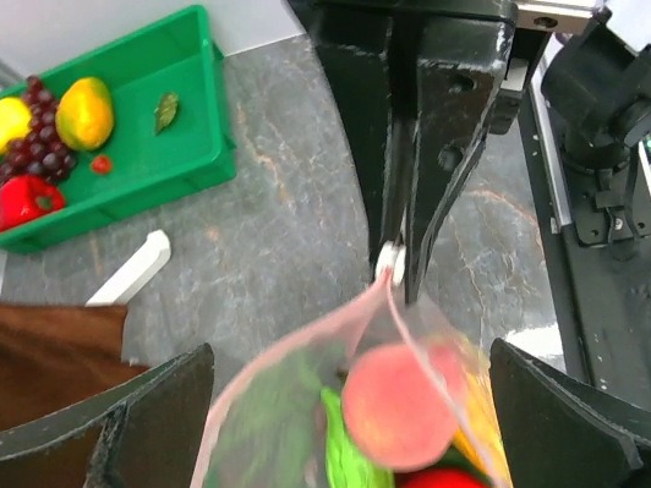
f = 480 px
Q1. Tell me how long the yellow fruit at 83,116 is, end to end. Reply in plain English.
A1. The physical length of the yellow fruit at 83,116 comes to roughly 0.097 m.

Q2. Which has the larger distance to the camera, the yellow fruit at 83,116 or the green vegetable at 361,486? Reply in plain English.
A2. Comparing the yellow fruit at 83,116 with the green vegetable at 361,486, the object at greater depth is the yellow fruit.

Q3. Tell me the distance between the yellow fruit at 83,116 and the green vegetable at 361,486. Reply in plain English.
A3. The direct distance between the yellow fruit at 83,116 and the green vegetable at 361,486 works out to 0.598 m.

